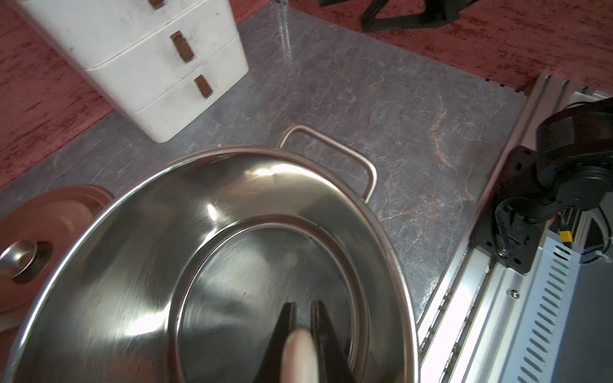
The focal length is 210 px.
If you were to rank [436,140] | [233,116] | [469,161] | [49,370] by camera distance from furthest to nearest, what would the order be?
[233,116] → [436,140] → [469,161] → [49,370]

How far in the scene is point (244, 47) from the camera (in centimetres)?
56.8

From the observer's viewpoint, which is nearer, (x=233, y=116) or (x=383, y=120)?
(x=383, y=120)

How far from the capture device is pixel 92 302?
0.600 feet

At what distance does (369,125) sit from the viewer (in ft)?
1.385

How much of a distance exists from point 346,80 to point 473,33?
29.5 centimetres

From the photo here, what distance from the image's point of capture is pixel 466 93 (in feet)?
1.446

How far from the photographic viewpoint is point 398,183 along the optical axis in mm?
363

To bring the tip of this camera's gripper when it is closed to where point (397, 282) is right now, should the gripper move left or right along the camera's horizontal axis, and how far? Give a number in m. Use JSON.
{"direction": "right", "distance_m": 0.062}

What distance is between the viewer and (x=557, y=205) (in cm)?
25.1

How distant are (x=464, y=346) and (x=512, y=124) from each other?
0.374 metres

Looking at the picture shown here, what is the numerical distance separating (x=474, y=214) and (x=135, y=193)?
43.5cm

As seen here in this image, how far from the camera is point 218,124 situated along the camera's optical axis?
45.3 centimetres

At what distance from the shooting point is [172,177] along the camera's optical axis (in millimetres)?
202

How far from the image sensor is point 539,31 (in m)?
0.411

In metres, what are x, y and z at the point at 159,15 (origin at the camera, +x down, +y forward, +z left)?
(-0.253, 0.333, 0.224)

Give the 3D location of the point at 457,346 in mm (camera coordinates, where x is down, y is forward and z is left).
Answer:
(180, 263, -188)

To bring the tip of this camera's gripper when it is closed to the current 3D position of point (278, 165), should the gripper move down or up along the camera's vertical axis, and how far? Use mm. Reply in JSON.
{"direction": "up", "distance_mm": 73}

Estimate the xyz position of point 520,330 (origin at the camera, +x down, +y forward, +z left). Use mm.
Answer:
(161, 261, -263)

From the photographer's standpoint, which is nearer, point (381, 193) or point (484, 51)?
point (381, 193)

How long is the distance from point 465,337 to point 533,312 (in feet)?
0.298

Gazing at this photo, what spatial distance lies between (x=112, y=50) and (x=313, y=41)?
428mm

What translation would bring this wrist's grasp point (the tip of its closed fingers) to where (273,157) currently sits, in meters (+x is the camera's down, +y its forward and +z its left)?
(-0.079, 0.105, 0.029)

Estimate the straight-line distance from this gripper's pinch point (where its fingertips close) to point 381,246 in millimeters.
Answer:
83

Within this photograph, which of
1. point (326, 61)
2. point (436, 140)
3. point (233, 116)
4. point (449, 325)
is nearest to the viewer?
point (449, 325)

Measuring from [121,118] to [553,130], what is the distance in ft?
2.404

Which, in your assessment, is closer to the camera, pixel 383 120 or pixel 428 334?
pixel 428 334
